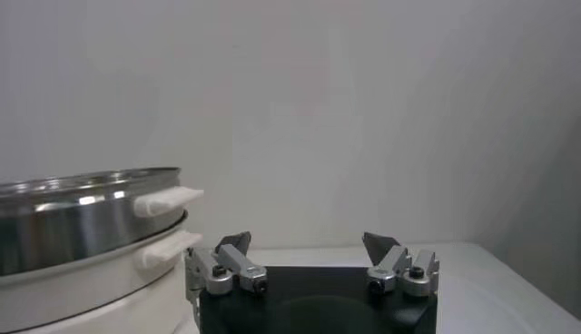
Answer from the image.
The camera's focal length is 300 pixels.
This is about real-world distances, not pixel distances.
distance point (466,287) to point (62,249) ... 53.6 cm
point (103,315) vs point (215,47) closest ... point (103,315)
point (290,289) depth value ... 14.7 cm
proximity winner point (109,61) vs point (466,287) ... point (466,287)
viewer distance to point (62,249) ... 28.9 cm
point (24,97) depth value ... 75.4 cm
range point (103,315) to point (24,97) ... 74.0 cm
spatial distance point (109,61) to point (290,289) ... 77.7 cm
